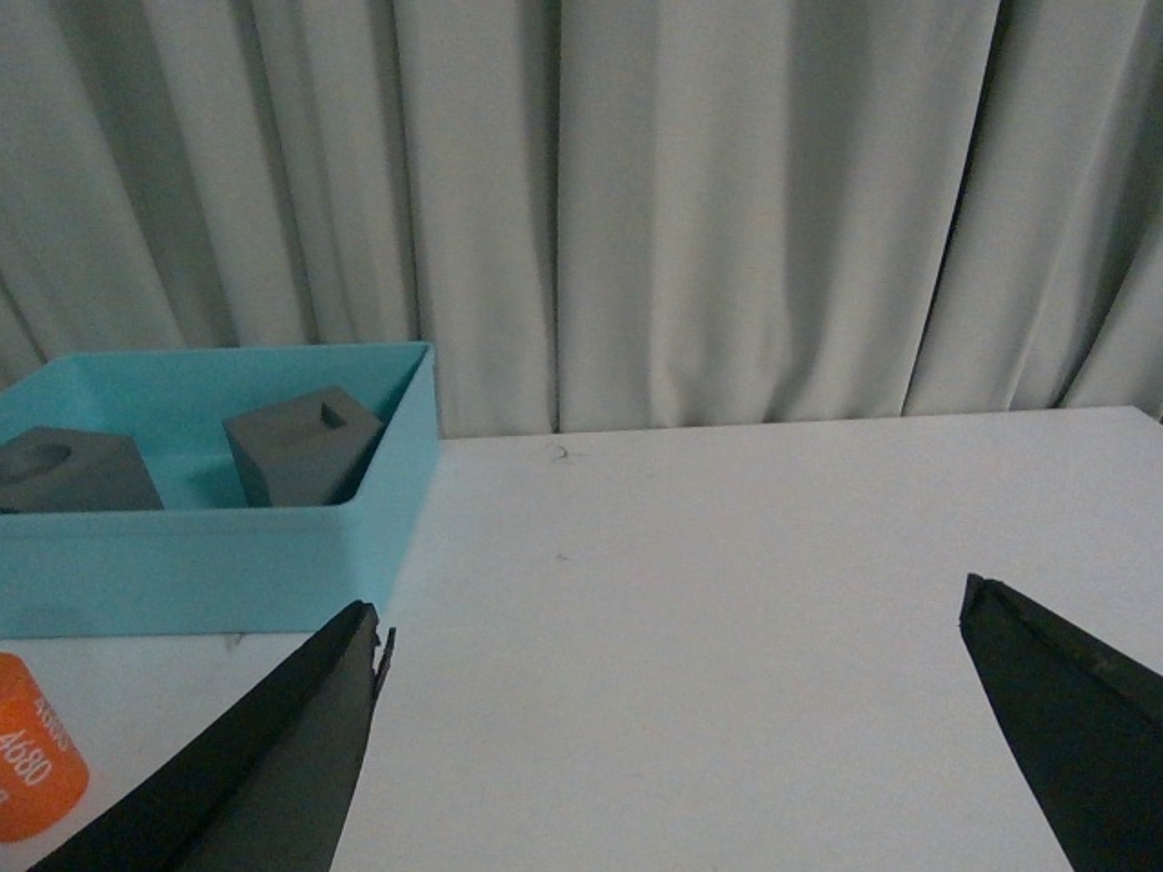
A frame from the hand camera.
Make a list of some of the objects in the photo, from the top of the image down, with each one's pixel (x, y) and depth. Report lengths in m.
gray curtain: [593, 213], 0.540 m
dark gray foam block: [315, 447], 0.495 m
dark gray foam block: [42, 469], 0.486 m
orange pill bottle: [42, 771], 0.339 m

